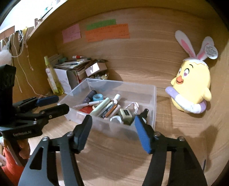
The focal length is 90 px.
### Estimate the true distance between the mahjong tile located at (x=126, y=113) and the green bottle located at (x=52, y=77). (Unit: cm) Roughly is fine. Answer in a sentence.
That's roughly 37 centimetres.

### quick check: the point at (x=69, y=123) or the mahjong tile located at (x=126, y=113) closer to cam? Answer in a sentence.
The mahjong tile located at (x=126, y=113) is nearer.

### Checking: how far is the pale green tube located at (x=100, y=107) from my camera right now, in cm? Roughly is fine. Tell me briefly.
26 centimetres from the camera.

